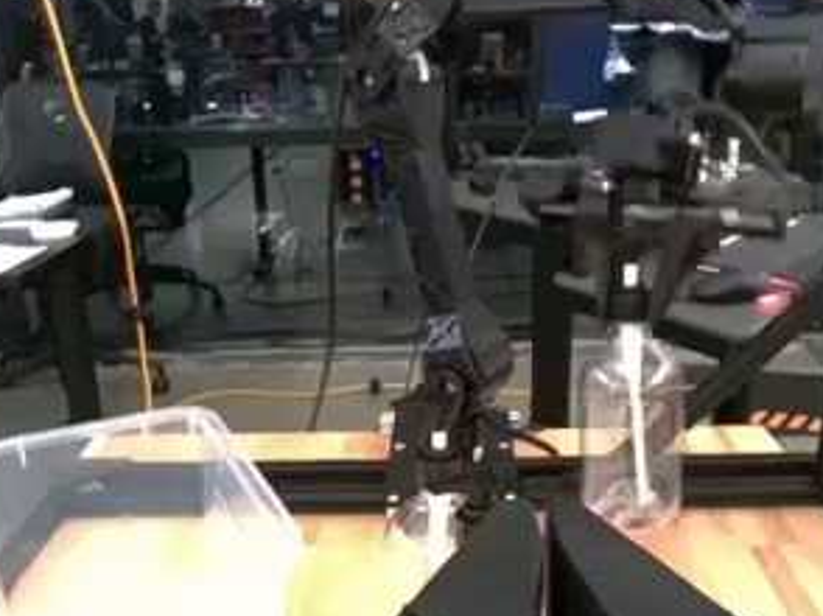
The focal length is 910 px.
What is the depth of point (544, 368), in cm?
137.1
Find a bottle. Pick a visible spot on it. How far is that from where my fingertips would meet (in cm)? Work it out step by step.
Where the fingertips would meet: pixel (542, 541), depth ≈ 11.0 cm
Bottle: pixel (634, 385), depth ≈ 64.1 cm
Forward = object depth − fingertip depth = 64.1 − 11.0 = 53.1 cm
Right of the fingertips ≈ 11.4 cm
Down from the fingertips ≈ -1.8 cm
Total distance = √(forward² + right² + down²) = √(53.1² + 11.4² + (-1.8)²) = 54.3 cm
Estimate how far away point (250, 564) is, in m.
0.571
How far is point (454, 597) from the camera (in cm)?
7.7
